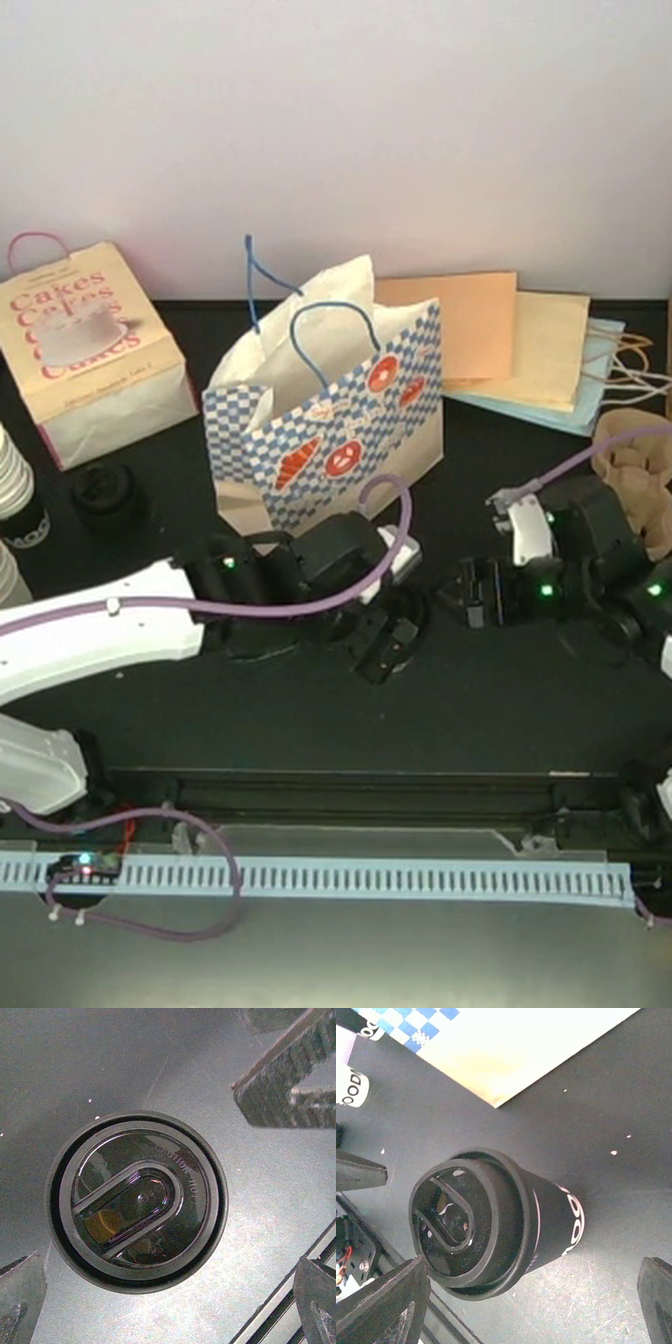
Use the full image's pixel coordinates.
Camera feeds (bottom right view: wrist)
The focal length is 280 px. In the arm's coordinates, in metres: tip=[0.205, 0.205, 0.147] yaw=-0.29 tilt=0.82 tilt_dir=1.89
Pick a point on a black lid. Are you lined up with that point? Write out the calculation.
Black lid: at (487, 1225)
Where the gripper would land if lowered vertically: (628, 1247)
Offset right in the image ≈ -0.041 m
Offset up in the image ≈ 0.017 m
Image right, in the arm's axes = (cos(yaw), sin(yaw)) = (cos(-0.29), sin(-0.29)) = (0.958, -0.286)
Image up, in the arm's axes = (-sin(yaw), cos(yaw)) = (0.286, 0.958)
Move = offset right × image right + offset up × image up = -0.041 × (0.958, -0.286) + 0.017 × (0.286, 0.958) = (-0.034, 0.028) m
New position = tip + move = (0.205, 0.205) + (-0.034, 0.028) = (0.171, 0.233) m
Distance to move = √((-0.034)² + 0.028²) = 0.044 m
Lined up (within 0.02 m)? 0.044 ≥ 0.02, so no
